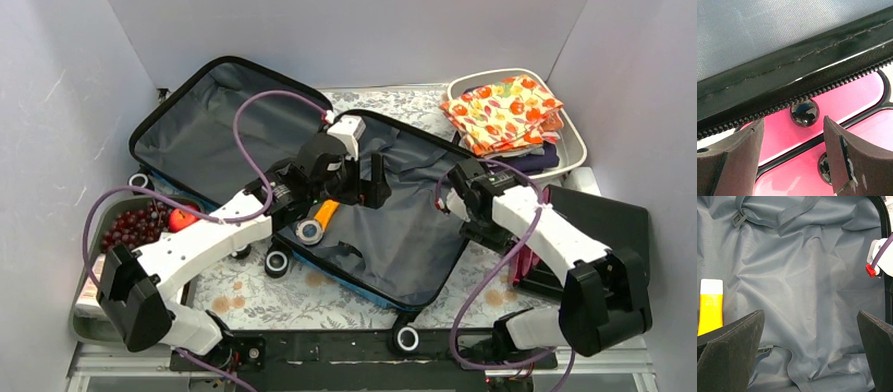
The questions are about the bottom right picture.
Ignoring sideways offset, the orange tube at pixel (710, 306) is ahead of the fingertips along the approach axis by 0.082 meters.
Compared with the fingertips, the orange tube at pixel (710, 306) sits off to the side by 0.179 meters left.
